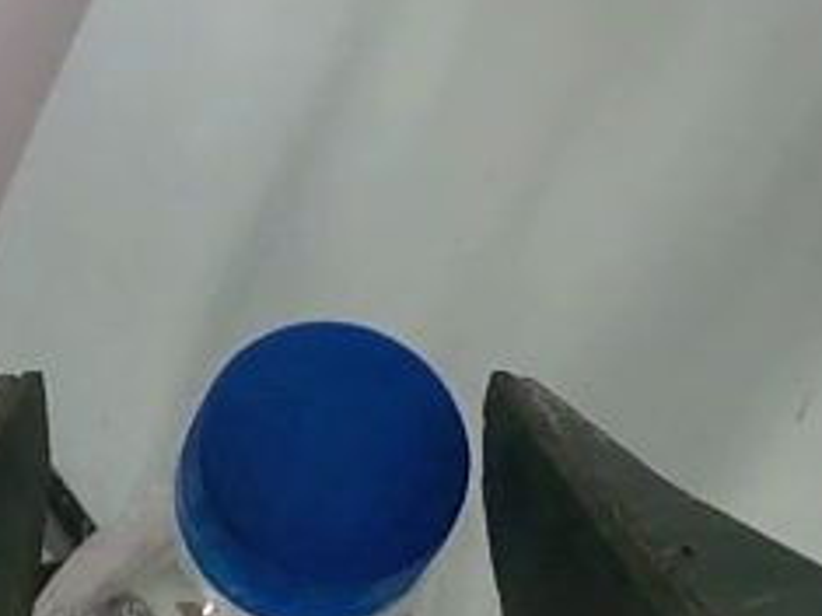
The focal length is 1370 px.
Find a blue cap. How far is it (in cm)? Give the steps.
Pixel: (323, 467)
Edges: (244, 611), (398, 341)
Apparent size = sqrt((398 - 244)^2 + (611 - 341)^2) = 311 px
Real size ≈ 3.3 cm
Depth = focal length * real size / apparent size = 1370 * 3.3 / 311 = 14.5 cm
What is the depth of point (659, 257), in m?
0.456
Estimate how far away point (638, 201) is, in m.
0.466
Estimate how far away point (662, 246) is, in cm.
45.5
